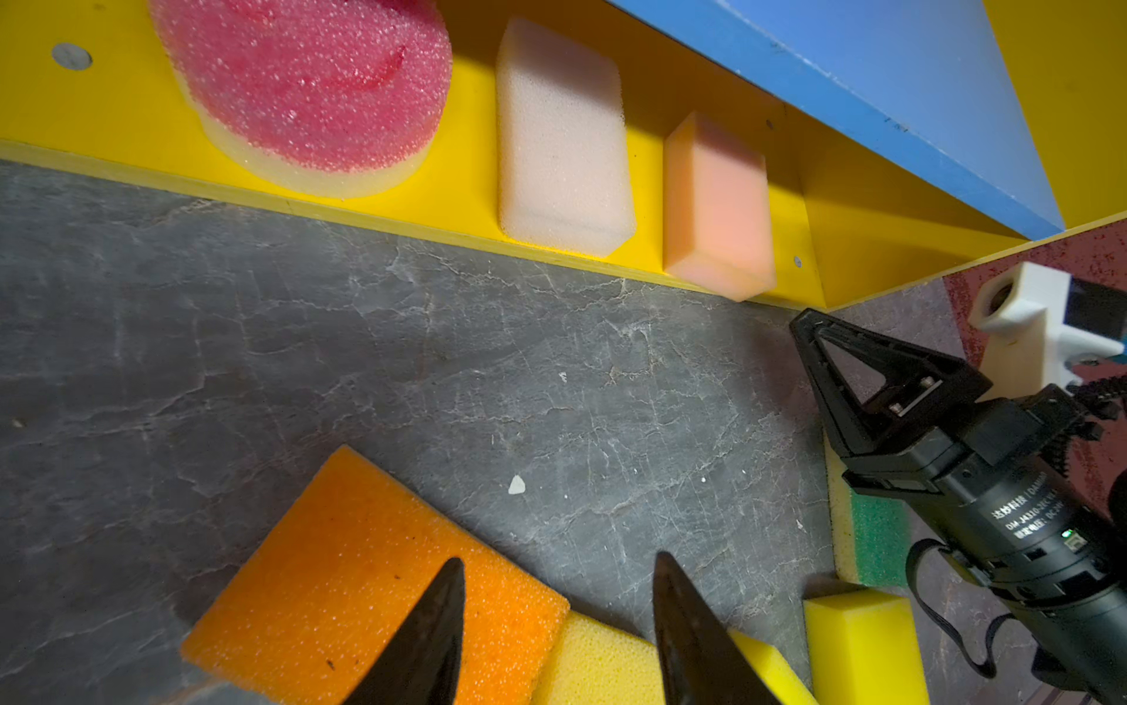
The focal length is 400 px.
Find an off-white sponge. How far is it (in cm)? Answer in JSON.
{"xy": [561, 138], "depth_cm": 20.7}
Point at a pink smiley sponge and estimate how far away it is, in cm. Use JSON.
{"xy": [314, 84], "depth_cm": 14.3}
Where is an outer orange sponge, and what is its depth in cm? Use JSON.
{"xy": [303, 620], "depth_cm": 13.6}
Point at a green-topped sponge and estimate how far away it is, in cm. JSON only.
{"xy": [870, 530], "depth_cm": 29.1}
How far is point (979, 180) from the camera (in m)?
0.176
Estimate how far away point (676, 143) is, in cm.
27.0
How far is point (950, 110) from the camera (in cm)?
17.4
